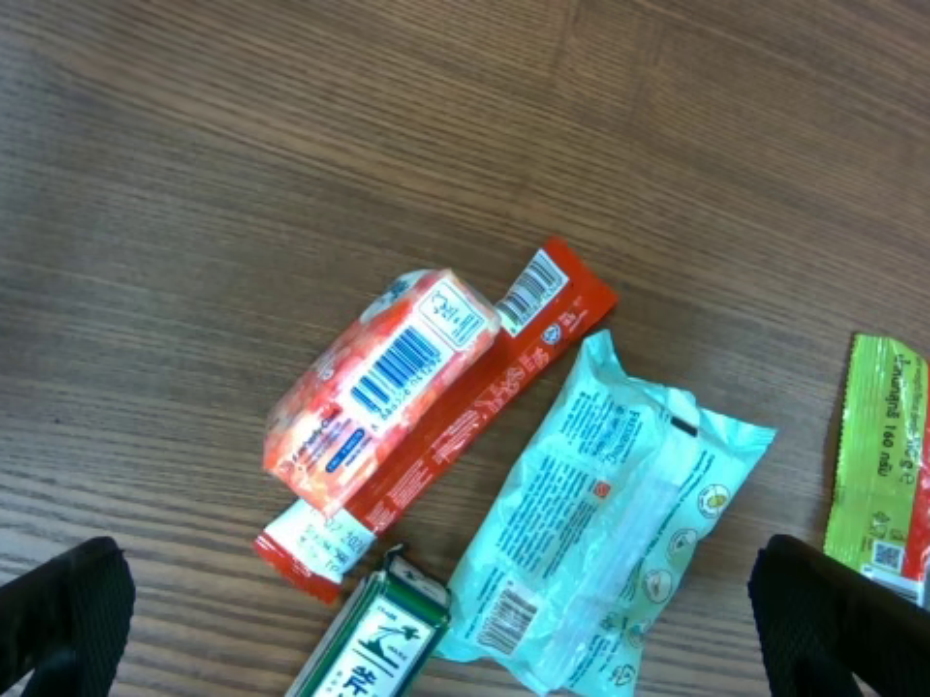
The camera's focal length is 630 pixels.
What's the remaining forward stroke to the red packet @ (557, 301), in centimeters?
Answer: About 14.2 centimeters
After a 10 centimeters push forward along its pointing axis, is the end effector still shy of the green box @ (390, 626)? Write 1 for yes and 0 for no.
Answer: 0
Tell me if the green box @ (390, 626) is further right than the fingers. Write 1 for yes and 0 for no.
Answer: 0
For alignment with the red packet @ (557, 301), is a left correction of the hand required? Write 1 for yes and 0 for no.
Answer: 0
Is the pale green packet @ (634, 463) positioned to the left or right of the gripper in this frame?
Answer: Right
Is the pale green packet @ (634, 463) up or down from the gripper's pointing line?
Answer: Down
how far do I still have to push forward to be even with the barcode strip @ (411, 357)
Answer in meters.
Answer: About 0.083 meters
